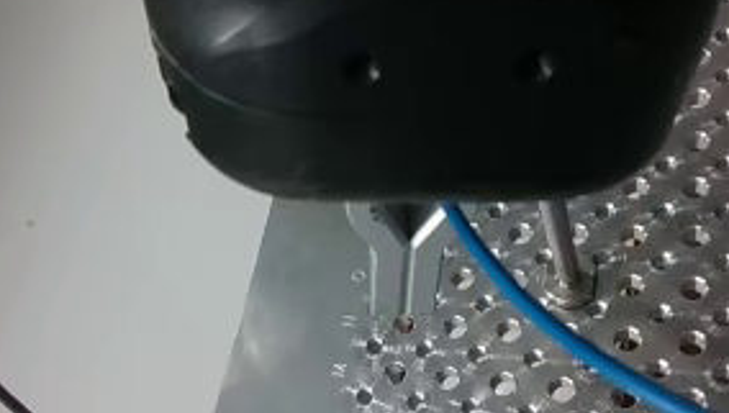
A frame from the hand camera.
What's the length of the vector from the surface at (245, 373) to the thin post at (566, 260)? 13.5 centimetres
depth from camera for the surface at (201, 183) 38.6 centimetres
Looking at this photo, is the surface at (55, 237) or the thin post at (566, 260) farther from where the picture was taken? the surface at (55, 237)
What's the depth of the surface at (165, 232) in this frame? 37.7 centimetres
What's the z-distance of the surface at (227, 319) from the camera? 33.8 centimetres
